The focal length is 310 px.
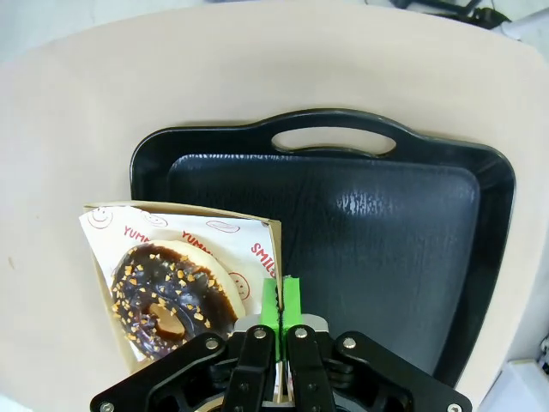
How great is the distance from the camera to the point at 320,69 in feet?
0.66

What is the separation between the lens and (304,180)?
0.727 feet

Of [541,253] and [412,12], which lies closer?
[412,12]

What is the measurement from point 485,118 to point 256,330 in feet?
0.75

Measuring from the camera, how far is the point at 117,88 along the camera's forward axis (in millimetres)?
213

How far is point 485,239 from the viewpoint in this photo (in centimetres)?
21.3

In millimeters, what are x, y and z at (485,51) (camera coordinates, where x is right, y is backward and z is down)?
(163, -184, -128)

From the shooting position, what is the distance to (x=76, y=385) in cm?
31.7

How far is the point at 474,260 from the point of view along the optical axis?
0.22 m

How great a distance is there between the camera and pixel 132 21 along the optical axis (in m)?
0.20

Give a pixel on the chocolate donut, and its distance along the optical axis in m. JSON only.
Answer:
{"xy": [167, 295], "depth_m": 0.139}

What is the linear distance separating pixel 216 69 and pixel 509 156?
24.4 centimetres

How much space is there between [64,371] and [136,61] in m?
0.39

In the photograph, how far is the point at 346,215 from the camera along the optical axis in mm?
226

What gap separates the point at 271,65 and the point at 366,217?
13.0 centimetres

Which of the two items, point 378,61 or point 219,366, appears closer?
point 219,366

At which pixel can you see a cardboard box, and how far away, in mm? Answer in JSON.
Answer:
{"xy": [274, 236], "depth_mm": 147}

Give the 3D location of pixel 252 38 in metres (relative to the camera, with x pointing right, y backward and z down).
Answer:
(-0.018, -0.197, -0.124)

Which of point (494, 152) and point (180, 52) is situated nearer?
point (494, 152)
